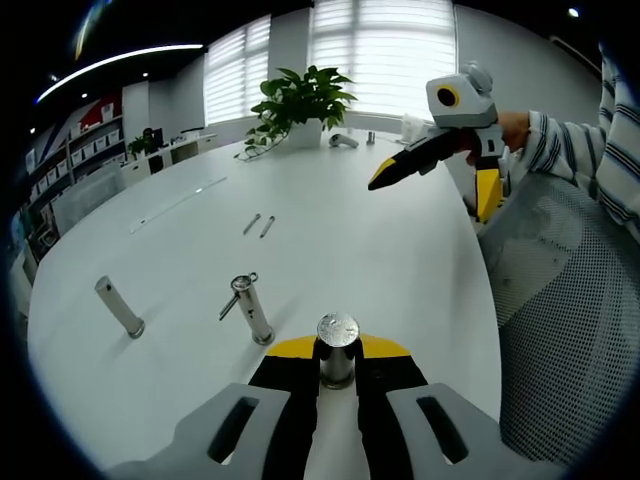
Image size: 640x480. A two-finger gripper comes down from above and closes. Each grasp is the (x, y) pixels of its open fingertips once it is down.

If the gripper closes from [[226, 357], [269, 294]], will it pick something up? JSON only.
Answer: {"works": true}

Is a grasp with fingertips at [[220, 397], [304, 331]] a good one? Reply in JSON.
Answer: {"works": false, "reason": "misses"}

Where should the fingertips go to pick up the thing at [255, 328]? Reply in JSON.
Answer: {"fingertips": [[226, 300], [279, 335]]}

